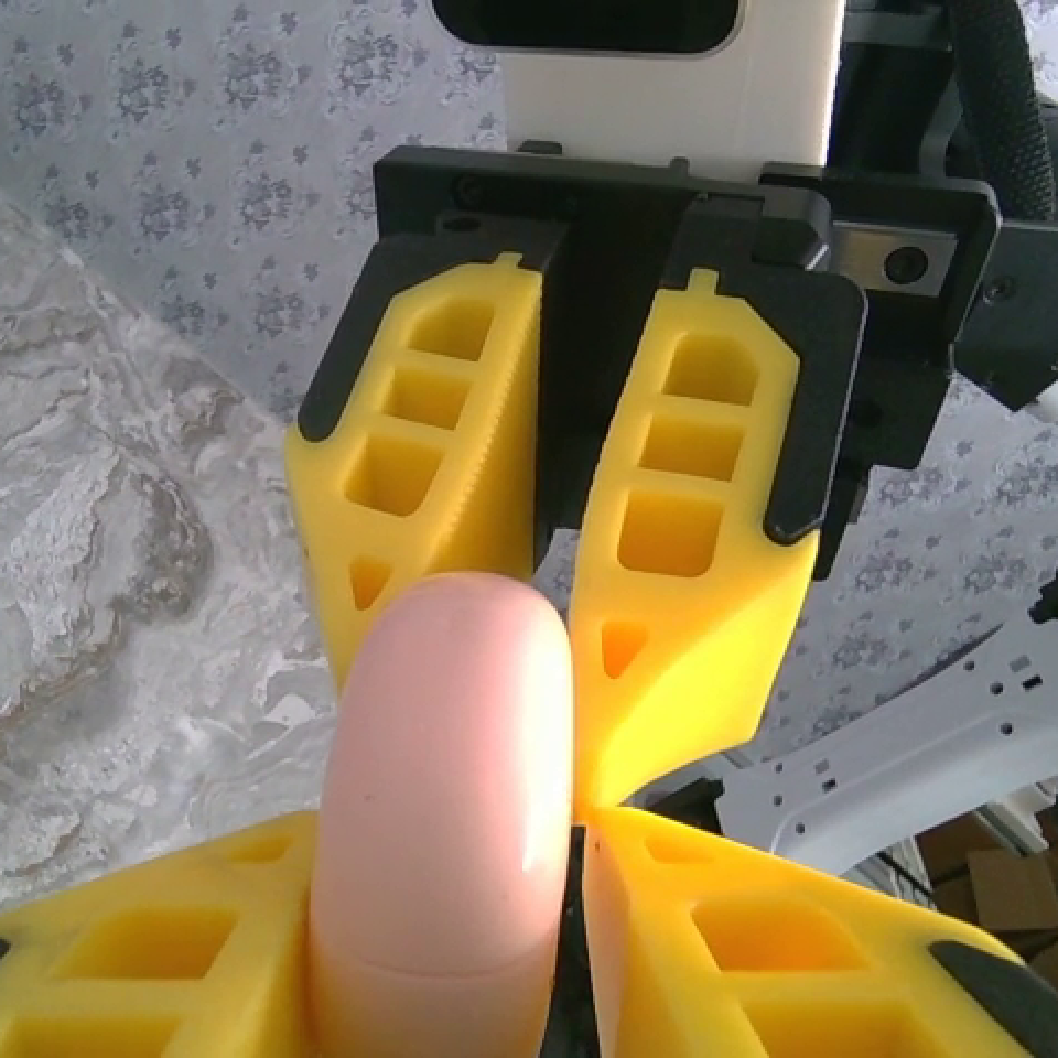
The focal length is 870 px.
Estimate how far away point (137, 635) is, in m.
0.468
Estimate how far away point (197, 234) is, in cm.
68.7
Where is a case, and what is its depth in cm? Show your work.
Pixel: (455, 772)
Endpoints: (320, 805), (570, 832)
Span in pixels = √((570 - 320)² + (832 - 805)²) = 251 px
Real span ≈ 2.0 cm
Depth = focal length × real span / span in pixels = 870 × 2.0 / 251 = 6.9 cm
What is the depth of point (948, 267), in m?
0.131
